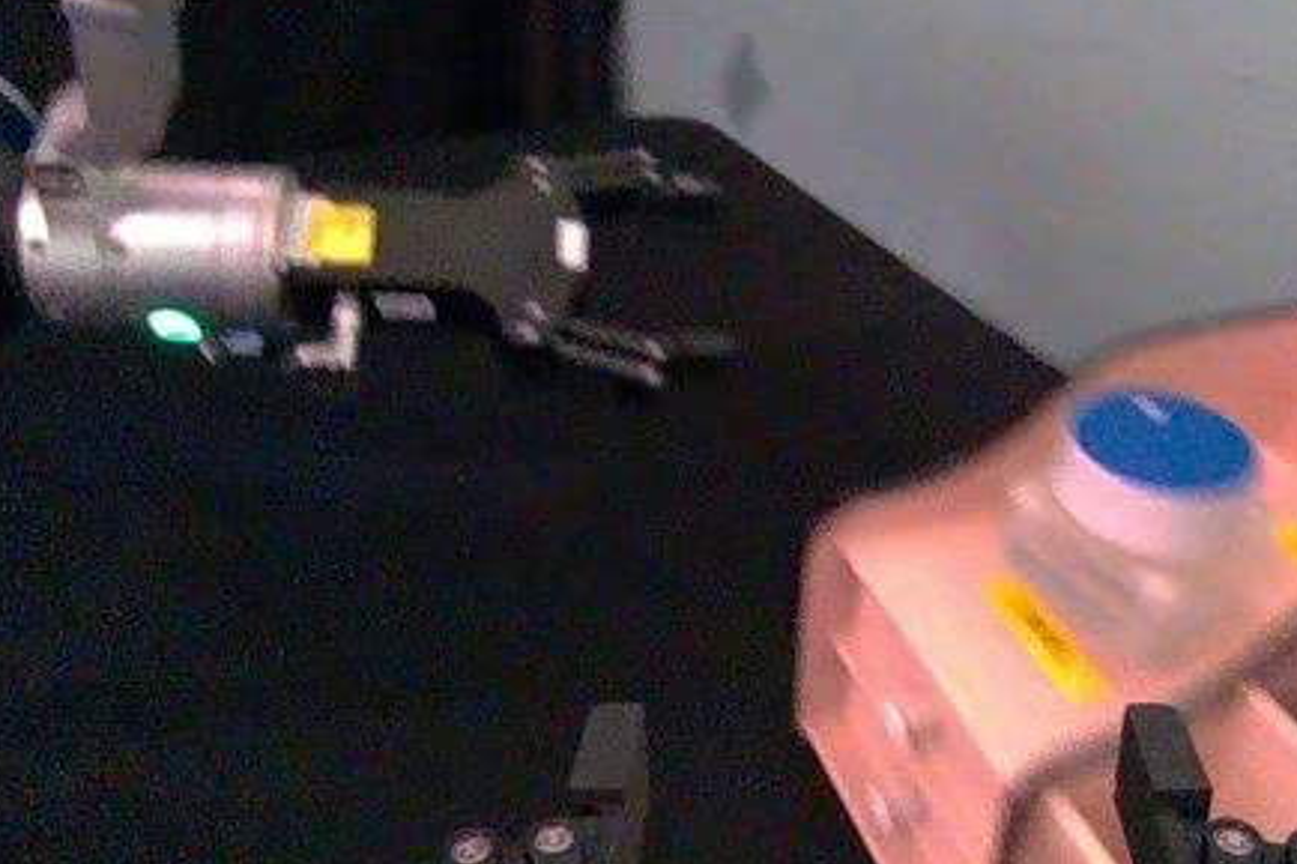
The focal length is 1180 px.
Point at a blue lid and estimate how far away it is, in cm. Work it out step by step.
Position in the image: (1158, 440)
Edges: (1077, 442), (1250, 442)
Apparent size = 1250 − 1077 = 173 px
Actual size ≈ 4.7 cm
Distance = focal length × actual size ÷ apparent size = 1180 × 4.7 ÷ 173 = 32.1 cm
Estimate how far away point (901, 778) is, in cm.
35.8
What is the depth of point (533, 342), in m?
0.39
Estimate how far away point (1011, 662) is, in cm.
32.5
